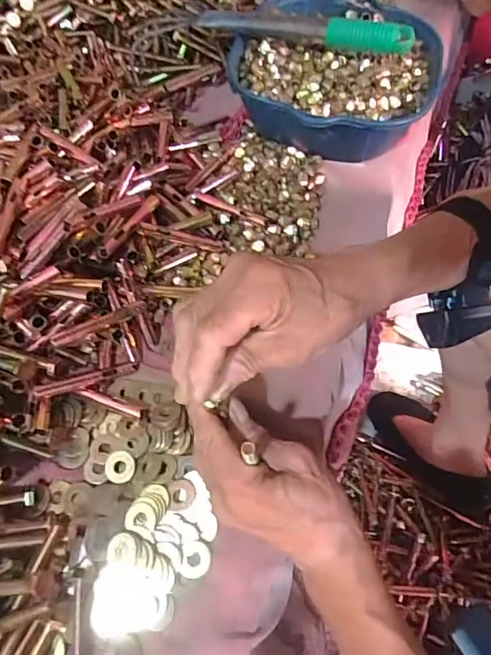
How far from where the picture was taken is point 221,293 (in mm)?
283

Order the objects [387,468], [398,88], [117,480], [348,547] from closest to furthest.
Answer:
[348,547], [117,480], [398,88], [387,468]

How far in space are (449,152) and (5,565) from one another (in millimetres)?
1070

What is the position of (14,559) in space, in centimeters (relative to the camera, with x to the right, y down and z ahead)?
(-16.5, 16.6, 34.6)

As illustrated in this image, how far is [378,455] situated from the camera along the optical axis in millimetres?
796

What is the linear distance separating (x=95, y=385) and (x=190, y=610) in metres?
0.19

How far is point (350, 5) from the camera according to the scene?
578 mm

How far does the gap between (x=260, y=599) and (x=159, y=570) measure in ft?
0.25

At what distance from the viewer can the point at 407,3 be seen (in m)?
0.75

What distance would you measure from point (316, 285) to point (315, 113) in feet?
0.98

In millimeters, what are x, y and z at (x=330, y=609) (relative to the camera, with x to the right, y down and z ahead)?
(54, 179, 305)

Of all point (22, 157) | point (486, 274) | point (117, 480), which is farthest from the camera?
point (22, 157)

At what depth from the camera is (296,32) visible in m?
0.50

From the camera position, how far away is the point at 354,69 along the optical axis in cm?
51.3

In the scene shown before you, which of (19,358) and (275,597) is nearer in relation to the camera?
(275,597)

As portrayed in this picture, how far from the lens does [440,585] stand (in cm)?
65.6

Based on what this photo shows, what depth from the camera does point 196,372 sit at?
0.28 meters

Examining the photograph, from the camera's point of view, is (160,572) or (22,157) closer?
(160,572)

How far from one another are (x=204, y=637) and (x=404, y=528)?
1.540 ft

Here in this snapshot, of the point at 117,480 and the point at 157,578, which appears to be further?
the point at 117,480

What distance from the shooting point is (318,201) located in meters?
0.52

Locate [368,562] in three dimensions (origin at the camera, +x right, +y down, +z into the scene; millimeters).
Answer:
(78, 148, 303)

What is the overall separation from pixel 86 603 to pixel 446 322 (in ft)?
1.09
